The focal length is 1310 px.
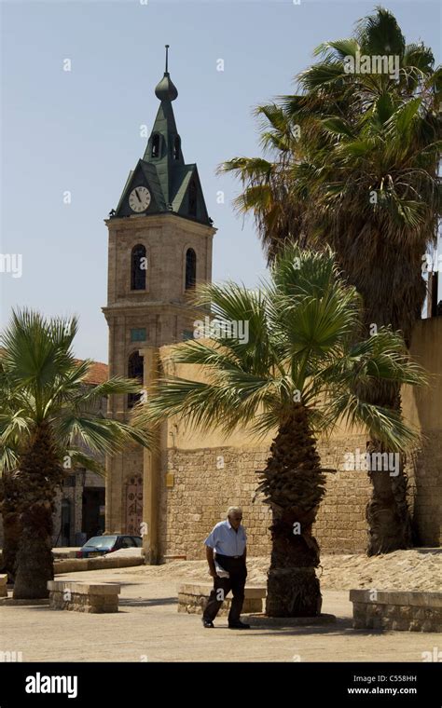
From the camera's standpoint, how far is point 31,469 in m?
22.2

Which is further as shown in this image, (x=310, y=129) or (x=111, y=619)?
(x=310, y=129)

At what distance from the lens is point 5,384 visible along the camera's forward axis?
73.3 ft

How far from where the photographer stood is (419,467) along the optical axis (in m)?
24.7

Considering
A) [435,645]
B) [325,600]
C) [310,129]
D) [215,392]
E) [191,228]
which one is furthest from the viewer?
[191,228]

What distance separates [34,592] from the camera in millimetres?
22156

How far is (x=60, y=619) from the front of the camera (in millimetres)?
18484

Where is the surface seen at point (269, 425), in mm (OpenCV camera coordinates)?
(643, 936, 17188)

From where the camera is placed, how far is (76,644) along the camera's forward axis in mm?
13969

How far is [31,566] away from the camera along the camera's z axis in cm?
2223

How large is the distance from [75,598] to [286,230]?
37.8ft

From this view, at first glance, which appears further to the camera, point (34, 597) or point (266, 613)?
point (34, 597)

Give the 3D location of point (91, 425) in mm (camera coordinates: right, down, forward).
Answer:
(-2142, 1183, 21719)

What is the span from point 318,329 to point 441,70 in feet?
33.1

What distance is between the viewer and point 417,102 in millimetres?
21922

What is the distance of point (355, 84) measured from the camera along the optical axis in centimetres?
2502

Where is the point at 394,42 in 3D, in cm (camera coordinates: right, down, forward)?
(332, -595, 2497)

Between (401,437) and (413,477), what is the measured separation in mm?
8776

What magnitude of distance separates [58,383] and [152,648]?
9.24 metres

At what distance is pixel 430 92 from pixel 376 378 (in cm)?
907

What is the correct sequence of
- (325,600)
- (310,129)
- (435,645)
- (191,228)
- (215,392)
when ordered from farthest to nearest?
(191,228) → (310,129) → (325,600) → (215,392) → (435,645)

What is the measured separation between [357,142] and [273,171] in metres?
5.66

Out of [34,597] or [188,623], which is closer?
[188,623]
